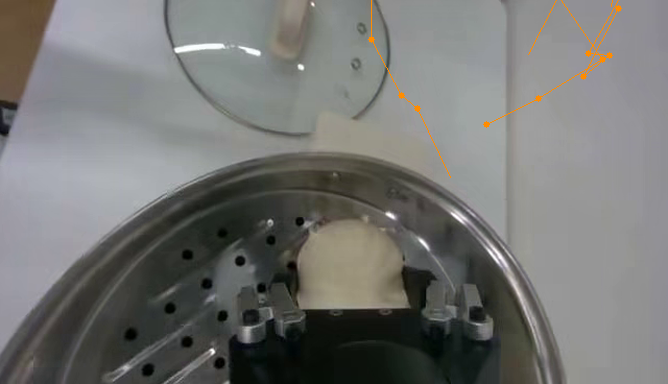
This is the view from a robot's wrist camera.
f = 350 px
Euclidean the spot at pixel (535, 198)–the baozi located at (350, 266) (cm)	37.1
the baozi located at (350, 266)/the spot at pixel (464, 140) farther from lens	spot at pixel (464, 140)
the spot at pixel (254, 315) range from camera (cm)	15.3
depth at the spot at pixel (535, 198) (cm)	48.2
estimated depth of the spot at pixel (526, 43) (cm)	55.4
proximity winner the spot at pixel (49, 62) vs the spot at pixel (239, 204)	spot at pixel (239, 204)
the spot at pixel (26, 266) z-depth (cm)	31.3
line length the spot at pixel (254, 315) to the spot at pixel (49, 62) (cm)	37.7
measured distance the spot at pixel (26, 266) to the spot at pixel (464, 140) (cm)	52.7
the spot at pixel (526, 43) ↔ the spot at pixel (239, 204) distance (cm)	55.8
